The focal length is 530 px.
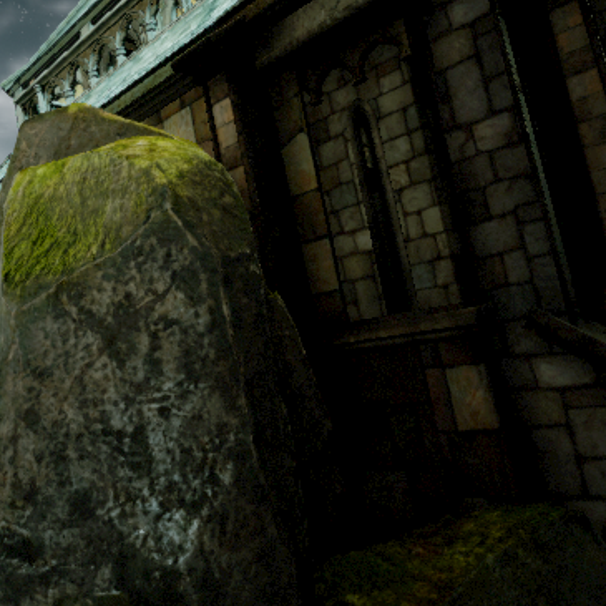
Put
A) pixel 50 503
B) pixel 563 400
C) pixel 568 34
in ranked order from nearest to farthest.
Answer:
pixel 50 503 < pixel 563 400 < pixel 568 34

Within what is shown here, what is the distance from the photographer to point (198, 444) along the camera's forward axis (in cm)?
303

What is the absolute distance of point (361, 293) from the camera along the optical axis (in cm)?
621

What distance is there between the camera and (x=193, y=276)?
119 inches

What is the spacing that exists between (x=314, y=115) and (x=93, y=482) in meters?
4.87

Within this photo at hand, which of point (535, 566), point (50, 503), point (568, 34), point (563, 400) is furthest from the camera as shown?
point (568, 34)

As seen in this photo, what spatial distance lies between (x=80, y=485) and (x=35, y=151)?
13.1ft

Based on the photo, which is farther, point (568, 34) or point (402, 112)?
point (568, 34)

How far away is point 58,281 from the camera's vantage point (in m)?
3.08

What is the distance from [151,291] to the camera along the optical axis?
302 cm

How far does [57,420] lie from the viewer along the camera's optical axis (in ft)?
9.88

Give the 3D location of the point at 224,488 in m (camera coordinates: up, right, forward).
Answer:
(-1.02, -0.44, 3.04)

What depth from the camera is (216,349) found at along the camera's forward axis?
10.0ft

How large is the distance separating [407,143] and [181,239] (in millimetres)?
3496

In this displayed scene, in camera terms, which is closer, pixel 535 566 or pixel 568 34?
pixel 535 566

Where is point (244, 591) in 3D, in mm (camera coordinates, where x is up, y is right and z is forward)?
(-1605, -336, 3116)

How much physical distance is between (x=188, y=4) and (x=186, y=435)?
8.25 m

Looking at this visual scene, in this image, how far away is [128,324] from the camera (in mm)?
3018

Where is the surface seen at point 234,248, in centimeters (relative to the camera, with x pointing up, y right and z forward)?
(33, -41, 313)

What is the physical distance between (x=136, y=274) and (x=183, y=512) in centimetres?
135

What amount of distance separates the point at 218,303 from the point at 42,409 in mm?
1169

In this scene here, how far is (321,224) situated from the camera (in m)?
6.35

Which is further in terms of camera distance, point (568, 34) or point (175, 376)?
point (568, 34)
